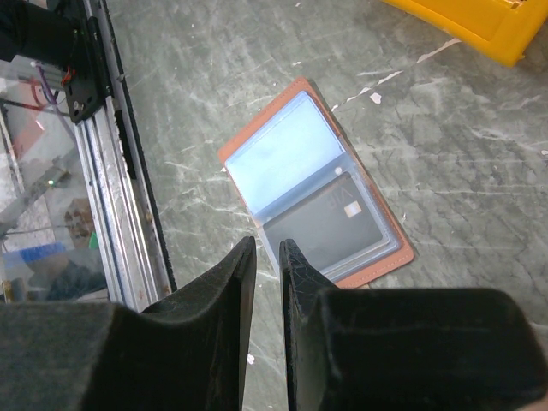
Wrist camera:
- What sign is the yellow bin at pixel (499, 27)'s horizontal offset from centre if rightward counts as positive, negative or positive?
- Positive
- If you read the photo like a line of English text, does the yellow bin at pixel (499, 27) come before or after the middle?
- After
